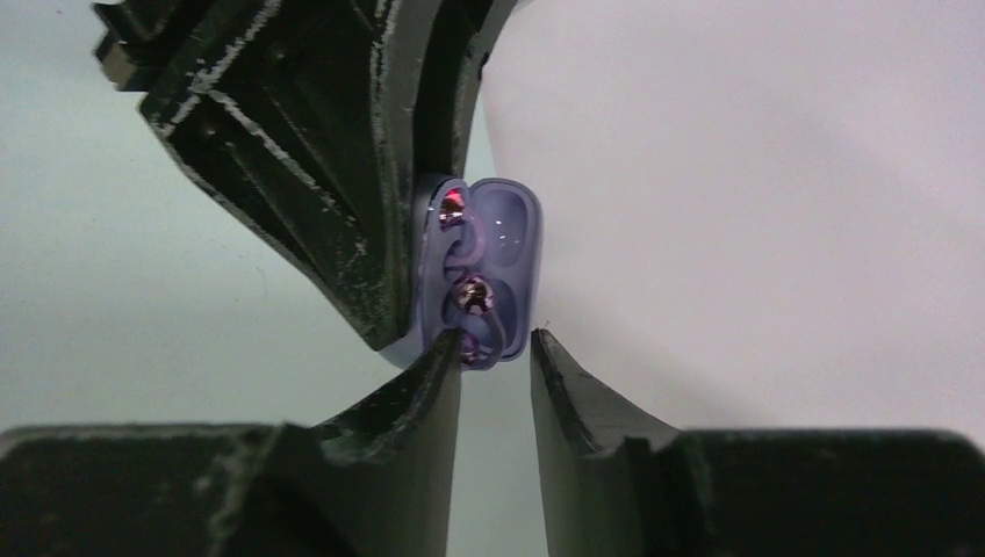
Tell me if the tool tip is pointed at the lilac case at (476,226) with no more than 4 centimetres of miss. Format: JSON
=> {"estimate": true}
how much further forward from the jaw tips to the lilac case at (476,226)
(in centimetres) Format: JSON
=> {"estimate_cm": 2.5}
